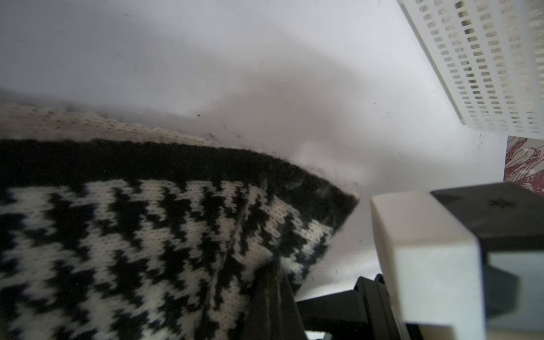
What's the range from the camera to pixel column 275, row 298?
0.072 meters
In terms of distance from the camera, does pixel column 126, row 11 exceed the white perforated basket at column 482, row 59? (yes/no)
no
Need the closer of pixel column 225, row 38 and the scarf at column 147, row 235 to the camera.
the scarf at column 147, row 235
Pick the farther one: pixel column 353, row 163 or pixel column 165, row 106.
pixel column 353, row 163
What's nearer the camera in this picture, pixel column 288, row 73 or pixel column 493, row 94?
pixel column 288, row 73
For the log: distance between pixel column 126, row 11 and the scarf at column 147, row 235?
0.108 meters
